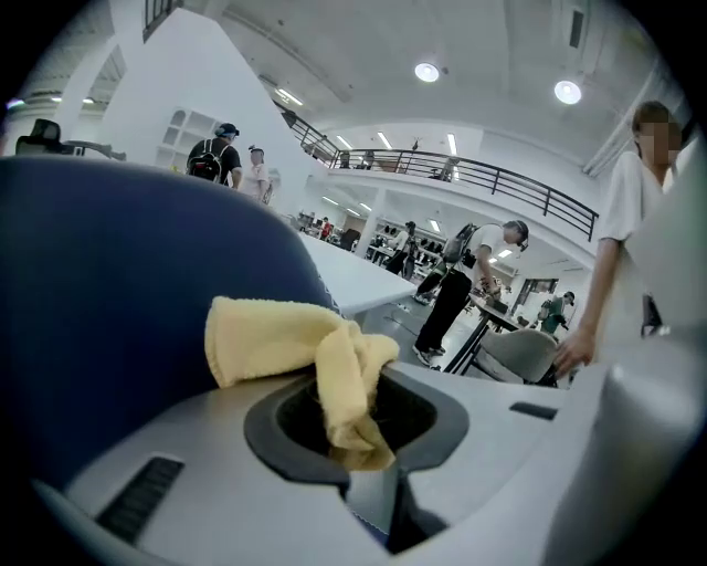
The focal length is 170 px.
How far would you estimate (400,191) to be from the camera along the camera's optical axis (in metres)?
4.244

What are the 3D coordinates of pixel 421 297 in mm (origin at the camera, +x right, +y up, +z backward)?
(1559, -422, -3574)

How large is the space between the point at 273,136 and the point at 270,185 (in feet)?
4.673

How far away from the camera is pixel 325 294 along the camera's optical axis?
0.384 ft

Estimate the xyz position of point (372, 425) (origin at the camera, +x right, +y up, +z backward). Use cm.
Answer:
(1.2, -8.5, -7.8)

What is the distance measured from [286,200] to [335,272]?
3818 mm

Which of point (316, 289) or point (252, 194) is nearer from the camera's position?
point (316, 289)

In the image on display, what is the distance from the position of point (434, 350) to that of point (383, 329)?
2.168 ft

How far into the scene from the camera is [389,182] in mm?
4391

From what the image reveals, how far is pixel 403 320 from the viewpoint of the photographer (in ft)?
7.795

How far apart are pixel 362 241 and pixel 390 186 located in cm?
182.1

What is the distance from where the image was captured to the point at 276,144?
255.0 centimetres

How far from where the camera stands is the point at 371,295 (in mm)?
234

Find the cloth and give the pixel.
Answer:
[297, 347]

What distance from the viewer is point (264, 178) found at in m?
1.962

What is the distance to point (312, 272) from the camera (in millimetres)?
111
